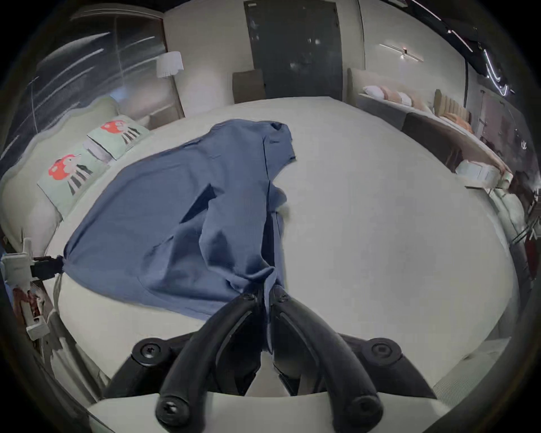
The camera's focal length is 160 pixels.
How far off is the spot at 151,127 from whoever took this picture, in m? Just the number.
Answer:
1.519
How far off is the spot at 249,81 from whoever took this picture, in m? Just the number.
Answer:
1.370
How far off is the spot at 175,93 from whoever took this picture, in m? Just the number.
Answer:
1.827
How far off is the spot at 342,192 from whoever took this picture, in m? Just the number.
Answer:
0.194
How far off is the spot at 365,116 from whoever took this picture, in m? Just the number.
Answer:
0.512
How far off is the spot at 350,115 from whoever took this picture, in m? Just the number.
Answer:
0.503
